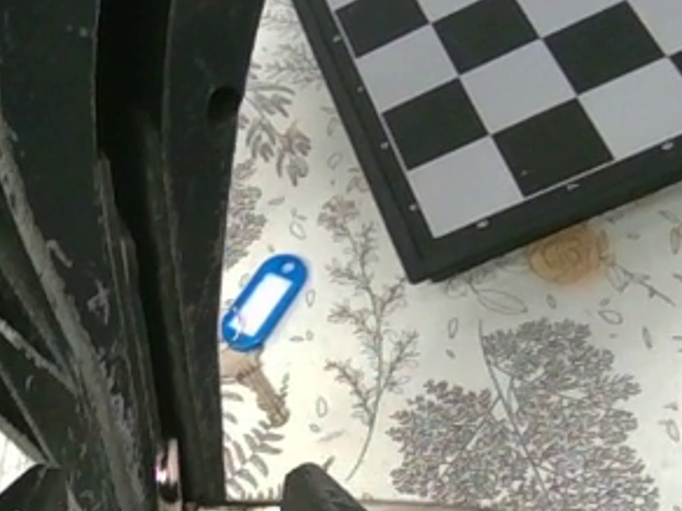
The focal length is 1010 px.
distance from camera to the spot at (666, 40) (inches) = 16.7
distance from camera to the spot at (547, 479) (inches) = 14.2
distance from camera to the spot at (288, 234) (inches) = 17.8
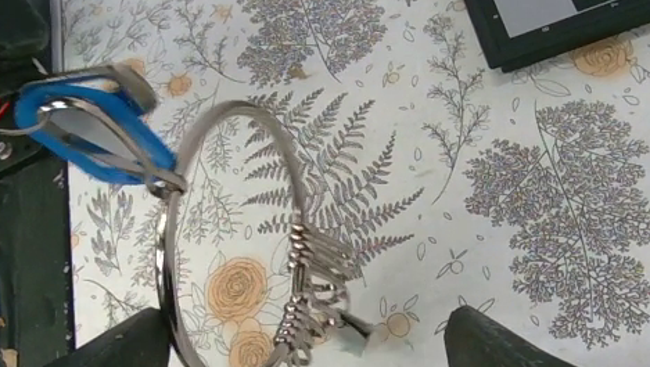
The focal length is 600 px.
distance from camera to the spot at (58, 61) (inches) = 20.0
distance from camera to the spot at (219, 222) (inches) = 14.5
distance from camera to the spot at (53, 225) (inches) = 16.4
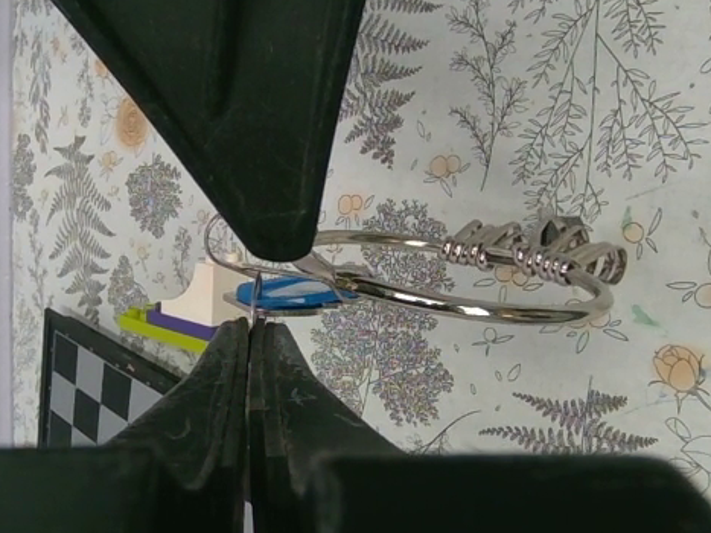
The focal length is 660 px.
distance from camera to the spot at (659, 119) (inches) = 11.0
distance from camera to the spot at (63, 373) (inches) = 20.2
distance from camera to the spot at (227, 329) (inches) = 5.0
